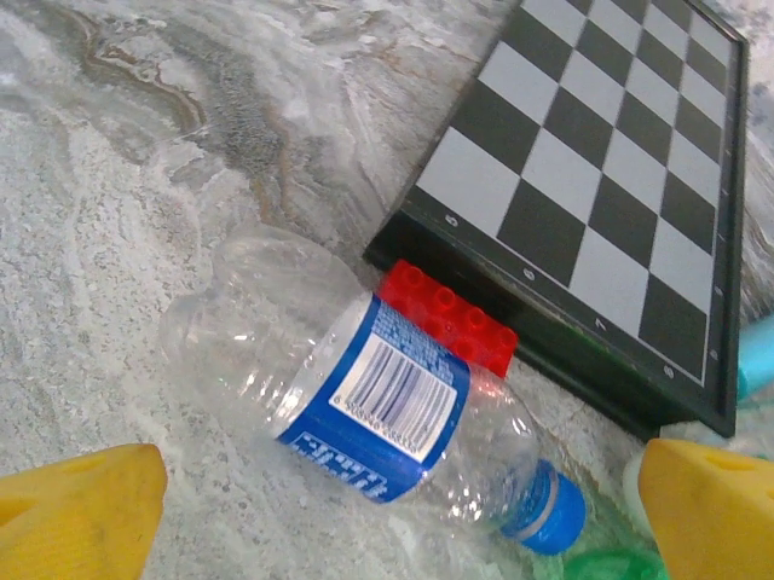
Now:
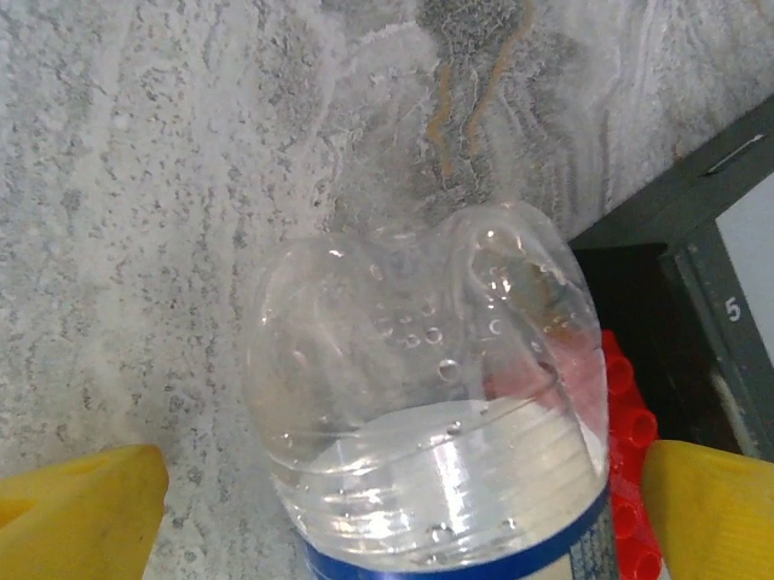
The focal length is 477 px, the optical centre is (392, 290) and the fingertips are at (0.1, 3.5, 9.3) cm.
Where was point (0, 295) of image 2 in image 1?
[67, 403]
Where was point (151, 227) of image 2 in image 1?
[134, 332]
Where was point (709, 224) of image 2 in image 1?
[413, 187]
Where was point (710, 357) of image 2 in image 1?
[452, 246]
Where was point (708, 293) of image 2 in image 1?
[431, 218]
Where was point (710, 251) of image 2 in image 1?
[420, 199]
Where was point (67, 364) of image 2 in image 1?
[119, 424]
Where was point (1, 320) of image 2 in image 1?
[74, 416]
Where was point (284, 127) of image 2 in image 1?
[181, 250]
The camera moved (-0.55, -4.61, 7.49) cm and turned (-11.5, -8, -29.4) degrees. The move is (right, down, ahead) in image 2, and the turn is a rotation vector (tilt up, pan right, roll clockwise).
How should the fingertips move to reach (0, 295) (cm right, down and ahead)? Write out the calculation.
Same point in image 1: (67, 403)
Lens distortion: small
Corrected for the turn = (67, 403) rotated by (11.5, 8, 29.4) degrees = (164, 160)
Shift in x = 164 - 0 = 164 px
Pixels from centre = 164 - 392 = -228 px
Depth = (focal length * move right - pixels from centre * move ahead) / shift = (477 * (-0.55) - (-228) * 7.49) / 164 = (-262.35 - (-1707.72)) / 164 = 1445.37 / 164 = 8.8 cm
Right of the camera = (x - centre x) * depth / focal length = (0 - 392) * 8.8 / 477 = -7.2 cm
Down from the camera = (y - centre y) * depth / focal length = (295 - 290) * 8.8 / 477 = 0.1 cm
From the fingertips = (right, down, depth) - fingertips = (-7.2, 0.1, 8.8) - (0.1, 3.5, 9.3) = (-7.3, -3.4, -0.5) cm
Would the fingertips close on that exact spot? no
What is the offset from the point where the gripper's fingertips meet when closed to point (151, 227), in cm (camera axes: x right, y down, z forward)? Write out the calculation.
Same point in image 1: (134, 332)
Lens distortion: small
Corrected for the turn = (134, 332) rotated by (11.5, 8, 29.4) degrees = (242, 129)
Shift in y = 129 - 227 = -98 px
Pixels from centre = 129 - 290 = -161 px
Depth = (focal length * move down - pixels from centre * move ahead) / shift = (477 * (-4.61) - (-161) * 7.49) / (-98) = (-2198.97 - (-1205.89)) / (-98) = -993.08 / (-98) = 10.1 cm
Right of the camera = (x - centre x) * depth / focal length = (151 - 392) * 10.1 / 477 = -5.1 cm
Down from the camera = (y - centre y) * depth / focal length = (227 - 290) * 10.1 / 477 = -1.3 cm
From the fingertips = (right, down, depth) - fingertips = (-5.1, -1.3, 10.1) - (0.1, 3.5, 9.3) = (-5.2, -4.8, 0.8) cm
Would the fingertips close on that exact spot? no
